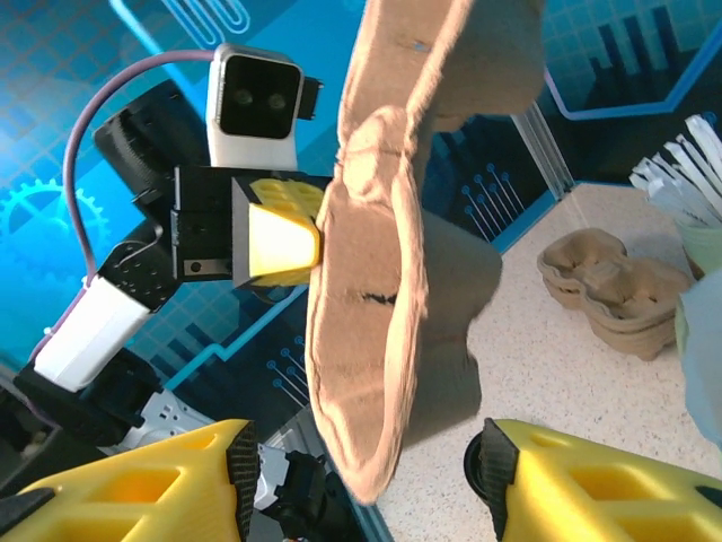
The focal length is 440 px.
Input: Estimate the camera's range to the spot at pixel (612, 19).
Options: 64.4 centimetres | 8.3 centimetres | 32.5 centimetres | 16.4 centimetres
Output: 64.4 centimetres
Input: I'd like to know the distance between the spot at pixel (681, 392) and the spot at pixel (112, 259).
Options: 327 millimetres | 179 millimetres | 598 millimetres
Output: 598 millimetres
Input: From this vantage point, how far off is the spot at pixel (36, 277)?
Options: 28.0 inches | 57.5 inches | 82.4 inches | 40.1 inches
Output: 28.0 inches
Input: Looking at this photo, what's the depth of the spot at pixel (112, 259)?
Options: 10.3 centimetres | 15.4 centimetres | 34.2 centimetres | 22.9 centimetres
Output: 34.2 centimetres
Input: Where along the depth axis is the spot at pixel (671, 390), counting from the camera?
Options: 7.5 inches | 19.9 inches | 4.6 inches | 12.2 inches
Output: 19.9 inches
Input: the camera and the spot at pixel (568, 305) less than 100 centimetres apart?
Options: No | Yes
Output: Yes
